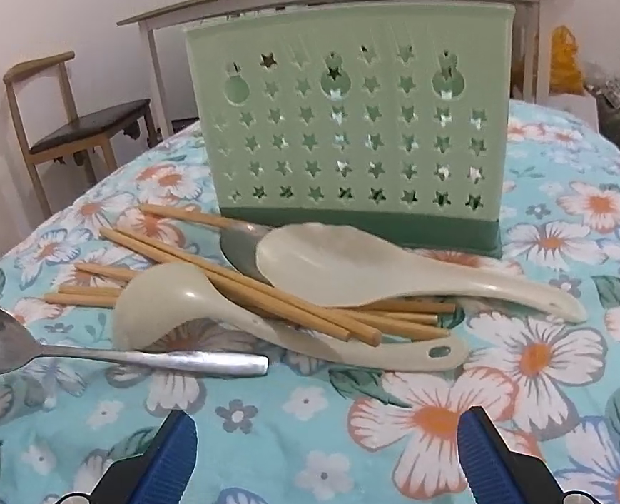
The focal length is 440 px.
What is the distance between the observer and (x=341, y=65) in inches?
8.32

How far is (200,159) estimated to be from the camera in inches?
15.20

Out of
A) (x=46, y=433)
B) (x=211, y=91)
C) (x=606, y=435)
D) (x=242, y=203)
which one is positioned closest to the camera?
(x=606, y=435)

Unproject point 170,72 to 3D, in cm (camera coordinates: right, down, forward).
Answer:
(-68.9, -90.4, 198.0)

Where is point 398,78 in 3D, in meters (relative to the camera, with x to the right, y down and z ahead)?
(0.043, -0.088, 0.206)

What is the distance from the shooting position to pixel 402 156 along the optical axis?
0.23m

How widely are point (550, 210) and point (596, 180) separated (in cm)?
7.6

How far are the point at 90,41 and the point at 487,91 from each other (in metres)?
1.81

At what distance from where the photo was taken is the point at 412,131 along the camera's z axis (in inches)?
8.55

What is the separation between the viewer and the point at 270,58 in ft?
0.72

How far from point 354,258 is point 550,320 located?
10.1 centimetres

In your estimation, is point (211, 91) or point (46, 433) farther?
point (211, 91)

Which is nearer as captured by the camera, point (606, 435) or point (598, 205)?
point (606, 435)

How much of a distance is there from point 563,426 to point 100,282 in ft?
0.83

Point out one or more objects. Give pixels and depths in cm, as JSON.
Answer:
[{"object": "floral cloth", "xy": [534, 432], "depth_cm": 13.2}, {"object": "metal spoon", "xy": [195, 363], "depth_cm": 17.6}, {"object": "cream ladle", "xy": [245, 319], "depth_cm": 18.4}]

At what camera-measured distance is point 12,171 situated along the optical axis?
128.8 centimetres

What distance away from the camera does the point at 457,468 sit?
0.12 meters

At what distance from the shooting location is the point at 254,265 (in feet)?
0.70
